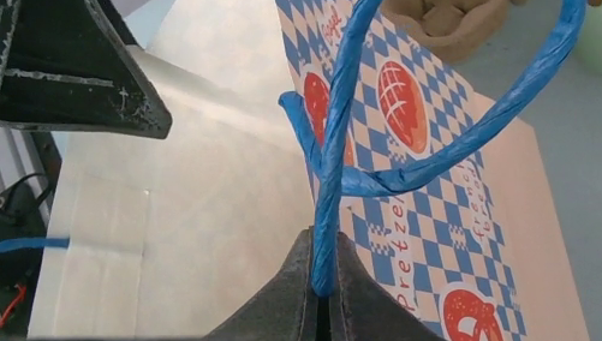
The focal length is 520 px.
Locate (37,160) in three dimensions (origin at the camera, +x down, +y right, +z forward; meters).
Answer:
(-0.012, -0.321, 0.650)

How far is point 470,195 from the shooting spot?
0.243m

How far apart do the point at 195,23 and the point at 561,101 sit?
0.366 m

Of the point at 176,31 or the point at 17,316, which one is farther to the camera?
the point at 17,316

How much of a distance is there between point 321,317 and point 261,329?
14 mm

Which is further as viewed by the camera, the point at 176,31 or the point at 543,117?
the point at 543,117

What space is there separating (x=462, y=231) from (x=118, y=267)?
0.177 metres

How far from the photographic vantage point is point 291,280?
102 millimetres

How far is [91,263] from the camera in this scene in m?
0.270

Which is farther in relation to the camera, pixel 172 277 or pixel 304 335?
pixel 172 277

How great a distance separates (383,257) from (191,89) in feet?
0.477

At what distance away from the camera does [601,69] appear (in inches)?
18.18

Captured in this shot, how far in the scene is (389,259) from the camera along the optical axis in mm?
175

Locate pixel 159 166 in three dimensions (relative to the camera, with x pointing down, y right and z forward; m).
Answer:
(-0.002, -0.078, 0.290)

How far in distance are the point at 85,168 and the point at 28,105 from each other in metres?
0.072

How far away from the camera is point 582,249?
40.8cm

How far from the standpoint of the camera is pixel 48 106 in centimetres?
22.3

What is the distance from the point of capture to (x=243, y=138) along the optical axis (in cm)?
26.9

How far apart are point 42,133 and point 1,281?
22.0 centimetres

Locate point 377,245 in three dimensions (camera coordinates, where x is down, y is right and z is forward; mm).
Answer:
(25, 26, 173)

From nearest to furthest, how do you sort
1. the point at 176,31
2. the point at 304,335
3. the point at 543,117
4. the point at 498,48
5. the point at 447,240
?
the point at 304,335 → the point at 447,240 → the point at 176,31 → the point at 543,117 → the point at 498,48

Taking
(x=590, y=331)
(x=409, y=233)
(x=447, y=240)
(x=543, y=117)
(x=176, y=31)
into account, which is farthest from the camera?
(x=543, y=117)

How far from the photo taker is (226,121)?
270 mm
